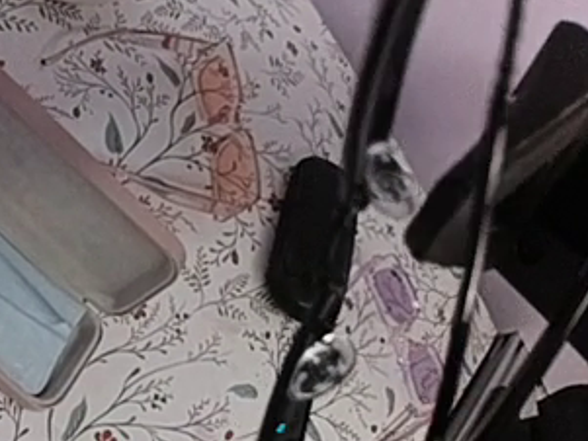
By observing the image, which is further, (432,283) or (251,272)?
(432,283)

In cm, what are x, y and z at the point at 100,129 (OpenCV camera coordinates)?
(-13.0, -6.2, 43.3)

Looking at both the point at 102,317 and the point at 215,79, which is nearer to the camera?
the point at 102,317

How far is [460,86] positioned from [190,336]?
46.7cm

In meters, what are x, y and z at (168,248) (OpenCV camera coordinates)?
(-0.061, 0.014, 0.322)

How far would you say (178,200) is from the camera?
46.1 centimetres

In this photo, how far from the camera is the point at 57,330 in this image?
1.081 feet

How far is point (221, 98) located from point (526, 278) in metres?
0.41

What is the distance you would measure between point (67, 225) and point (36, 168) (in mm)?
34

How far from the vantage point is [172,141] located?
48.3cm

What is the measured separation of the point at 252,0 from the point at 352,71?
6.05 inches

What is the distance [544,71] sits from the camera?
0.13 m

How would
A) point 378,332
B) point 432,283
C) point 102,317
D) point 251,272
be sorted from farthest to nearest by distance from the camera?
point 432,283
point 378,332
point 251,272
point 102,317

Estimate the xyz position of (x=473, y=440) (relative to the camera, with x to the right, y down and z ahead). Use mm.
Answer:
(180, 213, 616)

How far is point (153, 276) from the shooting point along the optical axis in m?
0.33

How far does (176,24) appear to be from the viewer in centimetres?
54.6

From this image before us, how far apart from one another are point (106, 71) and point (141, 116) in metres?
0.04

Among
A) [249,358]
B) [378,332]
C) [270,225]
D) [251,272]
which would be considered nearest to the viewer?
[249,358]

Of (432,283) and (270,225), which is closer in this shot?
(270,225)

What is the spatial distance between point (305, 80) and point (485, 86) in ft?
0.70

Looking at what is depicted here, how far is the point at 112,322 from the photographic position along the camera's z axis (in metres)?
0.38

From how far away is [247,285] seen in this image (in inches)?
18.79

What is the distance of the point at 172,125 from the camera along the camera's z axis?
0.49 m
